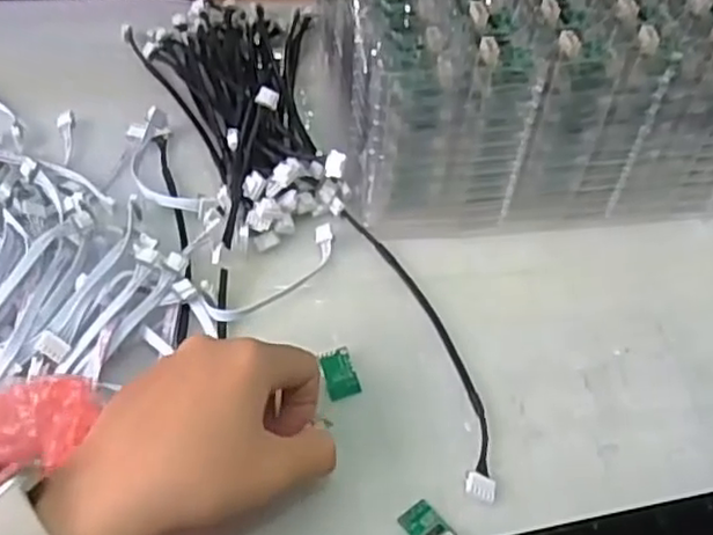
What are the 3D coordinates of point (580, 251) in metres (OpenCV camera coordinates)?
(0.138, -0.010, 0.470)

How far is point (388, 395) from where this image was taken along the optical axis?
1.290 feet

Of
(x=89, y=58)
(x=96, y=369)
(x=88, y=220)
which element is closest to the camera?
(x=96, y=369)

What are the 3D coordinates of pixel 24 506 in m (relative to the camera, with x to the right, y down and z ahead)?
(-0.107, 0.077, 0.246)

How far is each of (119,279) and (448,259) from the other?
0.186 meters

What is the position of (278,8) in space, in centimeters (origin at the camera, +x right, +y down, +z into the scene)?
(-6.0, -19.8, 58.3)

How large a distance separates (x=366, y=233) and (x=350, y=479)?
15.2 cm

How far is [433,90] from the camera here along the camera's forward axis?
0.409 metres

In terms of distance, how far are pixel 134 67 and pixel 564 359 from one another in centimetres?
35.1

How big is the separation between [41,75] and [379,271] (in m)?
0.280

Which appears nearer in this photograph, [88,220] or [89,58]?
[88,220]

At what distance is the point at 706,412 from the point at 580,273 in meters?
0.104

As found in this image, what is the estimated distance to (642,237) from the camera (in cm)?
48.0

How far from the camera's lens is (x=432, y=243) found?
0.458 m

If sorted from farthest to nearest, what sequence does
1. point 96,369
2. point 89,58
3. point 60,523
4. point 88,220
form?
point 89,58, point 88,220, point 96,369, point 60,523

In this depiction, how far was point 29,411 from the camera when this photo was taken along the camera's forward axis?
0.318 m

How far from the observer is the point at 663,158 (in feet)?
1.527

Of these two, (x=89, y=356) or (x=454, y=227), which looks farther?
(x=454, y=227)

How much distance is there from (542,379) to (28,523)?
0.852ft

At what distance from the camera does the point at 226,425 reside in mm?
293

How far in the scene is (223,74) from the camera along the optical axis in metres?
0.528

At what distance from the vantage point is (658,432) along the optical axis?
389 millimetres

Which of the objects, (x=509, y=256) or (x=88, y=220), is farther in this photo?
(x=509, y=256)
